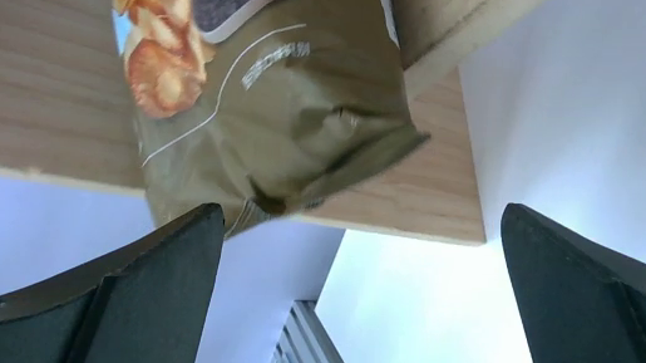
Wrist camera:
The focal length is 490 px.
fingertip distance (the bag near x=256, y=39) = 0.064 meters.
